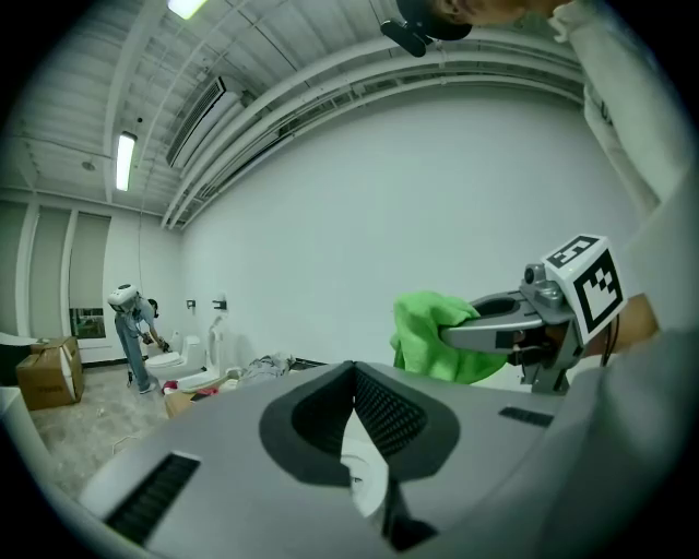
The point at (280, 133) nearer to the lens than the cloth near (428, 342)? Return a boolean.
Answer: false
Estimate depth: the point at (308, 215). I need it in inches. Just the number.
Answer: 42.2
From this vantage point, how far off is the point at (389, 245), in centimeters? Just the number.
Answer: 83.7
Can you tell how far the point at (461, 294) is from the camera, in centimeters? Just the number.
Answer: 68.9
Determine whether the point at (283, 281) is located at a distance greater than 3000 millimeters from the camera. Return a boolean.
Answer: false
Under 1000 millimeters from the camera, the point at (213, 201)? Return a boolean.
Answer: false
